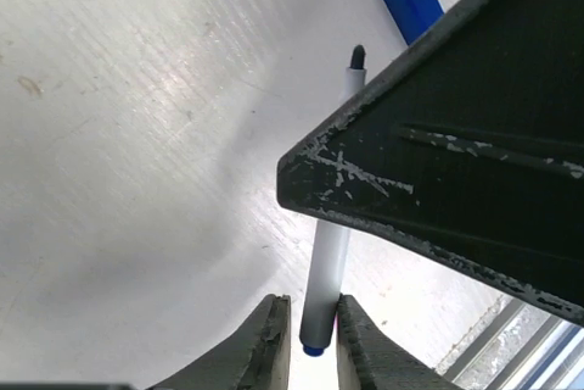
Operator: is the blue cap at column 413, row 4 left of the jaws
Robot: no
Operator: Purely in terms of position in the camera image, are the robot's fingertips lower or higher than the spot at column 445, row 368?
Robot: higher
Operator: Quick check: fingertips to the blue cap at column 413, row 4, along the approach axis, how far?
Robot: roughly 88 mm
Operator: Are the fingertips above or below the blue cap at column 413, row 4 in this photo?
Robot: below
